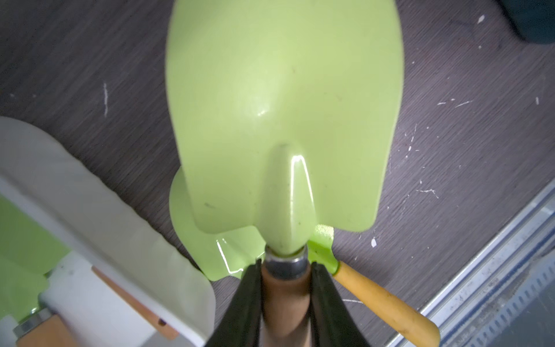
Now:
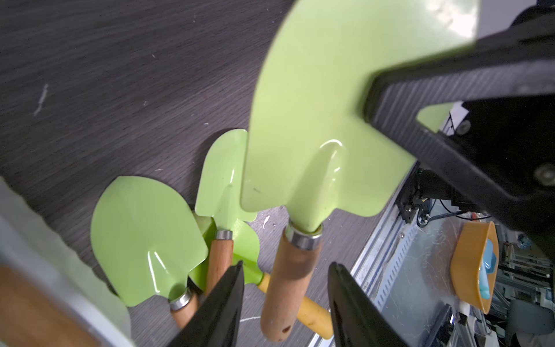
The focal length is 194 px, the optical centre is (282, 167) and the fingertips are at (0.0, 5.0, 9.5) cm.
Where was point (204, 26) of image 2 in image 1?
out of view
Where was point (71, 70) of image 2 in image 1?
[118, 62]
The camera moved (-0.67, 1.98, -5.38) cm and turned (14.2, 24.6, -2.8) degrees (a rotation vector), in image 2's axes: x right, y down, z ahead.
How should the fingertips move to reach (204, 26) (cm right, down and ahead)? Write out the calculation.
Match in image 1: out of view, so can't triangulate
Estimated depth ≈ 20.2 cm
Right of the camera ≈ -8.1 cm
Down from the camera ≈ -13.7 cm
From the fingertips = (right, down, depth) − fingertips = (-8.1, -13.7, 20.2) − (0.0, 5.0, 9.5) = (-8.1, -18.7, 10.7) cm
Would closing now pinch that exact spot? no
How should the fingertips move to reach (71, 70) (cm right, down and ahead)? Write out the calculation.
Match in image 1: (118, 62)
Lens distortion: small
Without the rotation = (118, 62) rotated by (-14.2, -24.6, 2.8) degrees = (-62, 57)
Parallax in x = -62 − 71 = -133 px
Pixels from centre = -62 − 282 = -344 px
Depth = (focal length × move right − pixels from centre × move ahead) / parallax = (194 × (-0.67) − (-344) × (-5.38)) / (-133) = (-129.98 − 1850.72) / (-133) = -1980.7 / (-133) = 14.9 cm
Right of the camera ≈ -16.3 cm
Down from the camera ≈ -6.9 cm
From the fingertips = (right, down, depth) − fingertips = (-16.3, -6.9, 14.9) − (0.0, 5.0, 9.5) = (-16.3, -11.9, 5.4) cm
Would closing now pinch that exact spot? no
